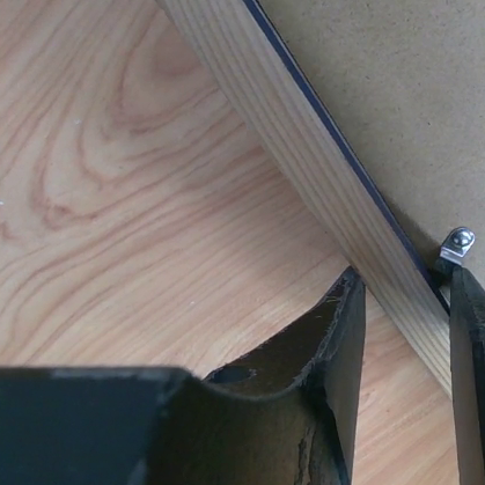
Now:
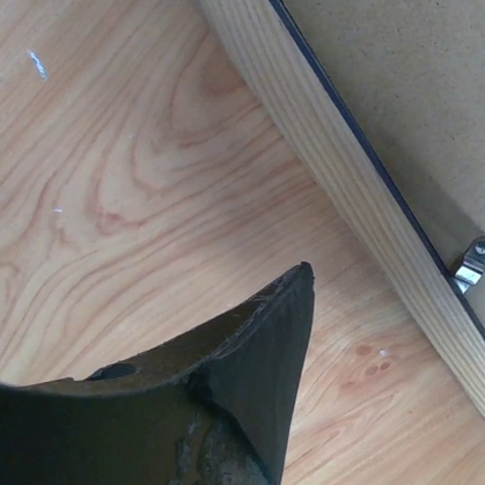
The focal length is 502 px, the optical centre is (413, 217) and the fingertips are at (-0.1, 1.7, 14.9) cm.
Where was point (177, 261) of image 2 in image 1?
[135, 256]
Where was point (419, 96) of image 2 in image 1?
[392, 77]
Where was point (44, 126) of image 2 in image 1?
out of view
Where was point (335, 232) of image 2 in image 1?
[304, 224]
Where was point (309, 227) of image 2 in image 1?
[277, 219]
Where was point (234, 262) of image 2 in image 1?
[197, 257]
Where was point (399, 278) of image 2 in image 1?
[373, 274]
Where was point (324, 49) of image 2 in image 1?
[287, 25]
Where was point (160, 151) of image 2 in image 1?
[111, 137]
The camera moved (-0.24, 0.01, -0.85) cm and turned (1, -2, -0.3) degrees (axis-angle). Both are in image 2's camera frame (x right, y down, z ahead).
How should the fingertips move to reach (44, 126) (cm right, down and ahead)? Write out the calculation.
Match in image 1: out of view, so can't triangulate
Depth ≈ 13.3 cm
Right of the camera = (x - centre x) * depth / focal length = (44 - 413) * 13.3 / 502 = -9.8 cm
Down from the camera = (y - centre y) * depth / focal length = (126 - 217) * 13.3 / 502 = -2.4 cm
Offset = (right, down, depth) - fingertips = (-9.8, -2.4, 13.3) - (-0.1, 1.7, 14.9) = (-9.7, -4.1, -1.6) cm
Between the fingers? no
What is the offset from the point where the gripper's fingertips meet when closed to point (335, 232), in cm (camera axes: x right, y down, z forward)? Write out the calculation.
Match in image 1: (304, 224)
Lens distortion: small
Without the rotation = (304, 224) rotated by (-1, 2, 0.3) degrees = (322, 232)
Parallax in x = 322 - 335 = -13 px
Pixels from centre = 322 - 413 = -91 px
Depth = (focal length * move right - pixels from centre * move ahead) / parallax = (502 * (-0.24) - (-91) * (-0.85)) / (-13) = (-120.48 - 77.35) / (-13) = -197.83 / (-13) = 15.2 cm
Right of the camera = (x - centre x) * depth / focal length = (335 - 413) * 15.2 / 502 = -2.4 cm
Down from the camera = (y - centre y) * depth / focal length = (232 - 217) * 15.2 / 502 = 0.5 cm
Offset = (right, down, depth) - fingertips = (-2.4, 0.5, 15.2) - (-0.1, 1.7, 14.9) = (-2.3, -1.2, 0.3) cm
Between the fingers? maybe
